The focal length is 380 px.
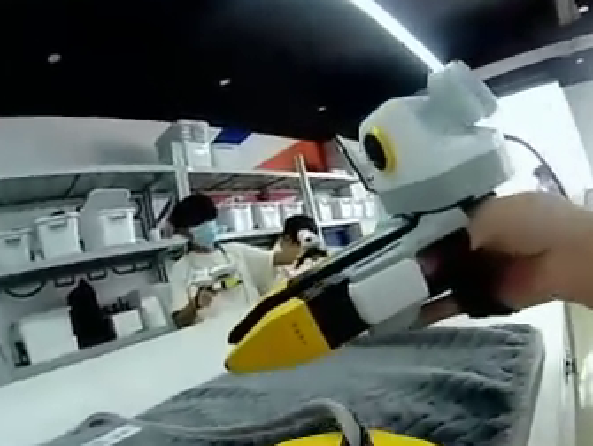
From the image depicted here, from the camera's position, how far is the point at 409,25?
331.2 centimetres

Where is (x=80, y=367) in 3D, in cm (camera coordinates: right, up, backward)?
(-59.1, -35.6, -82.4)

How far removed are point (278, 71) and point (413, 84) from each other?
200.2 cm

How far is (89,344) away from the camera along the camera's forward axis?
215.2 centimetres

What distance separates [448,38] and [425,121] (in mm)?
4292

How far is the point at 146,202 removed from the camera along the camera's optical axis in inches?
120.80

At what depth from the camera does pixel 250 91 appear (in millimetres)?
3731

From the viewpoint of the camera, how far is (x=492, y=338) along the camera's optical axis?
0.843 ft

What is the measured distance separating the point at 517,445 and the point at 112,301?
10.008 ft

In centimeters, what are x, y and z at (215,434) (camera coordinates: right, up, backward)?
(-5.8, -13.5, -21.3)

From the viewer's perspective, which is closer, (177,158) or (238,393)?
(238,393)

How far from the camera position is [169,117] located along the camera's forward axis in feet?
11.636

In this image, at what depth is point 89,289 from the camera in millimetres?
2282

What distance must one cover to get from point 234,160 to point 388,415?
320.7 centimetres

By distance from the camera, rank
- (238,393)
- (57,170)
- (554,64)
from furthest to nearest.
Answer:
(554,64), (57,170), (238,393)

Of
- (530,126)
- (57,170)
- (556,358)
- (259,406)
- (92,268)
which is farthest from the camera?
(530,126)

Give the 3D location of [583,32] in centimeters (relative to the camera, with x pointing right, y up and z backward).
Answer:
(351.8, 264.1, -331.1)

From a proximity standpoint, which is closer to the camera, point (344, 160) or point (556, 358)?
point (556, 358)

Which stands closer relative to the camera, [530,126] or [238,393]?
[238,393]

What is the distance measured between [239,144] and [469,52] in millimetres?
3020

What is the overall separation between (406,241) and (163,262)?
3114 millimetres

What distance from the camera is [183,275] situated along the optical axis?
5.752ft

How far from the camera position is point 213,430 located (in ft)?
0.710
